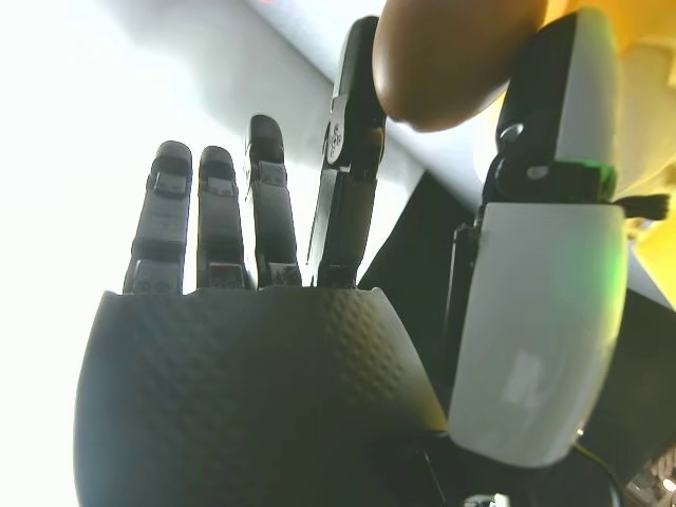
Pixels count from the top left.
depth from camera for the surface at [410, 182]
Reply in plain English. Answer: Maybe 55.1 cm.
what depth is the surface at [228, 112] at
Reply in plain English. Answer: 30.7 cm, roughly.
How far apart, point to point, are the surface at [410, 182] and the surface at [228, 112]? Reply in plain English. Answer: Close to 32.7 cm.
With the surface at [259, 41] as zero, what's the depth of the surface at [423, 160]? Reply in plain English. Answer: The gap is 19.5 cm.
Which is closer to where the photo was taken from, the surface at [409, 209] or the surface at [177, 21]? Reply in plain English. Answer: The nearer one is the surface at [177, 21].
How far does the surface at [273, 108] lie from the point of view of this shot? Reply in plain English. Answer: That's 33.7 cm.
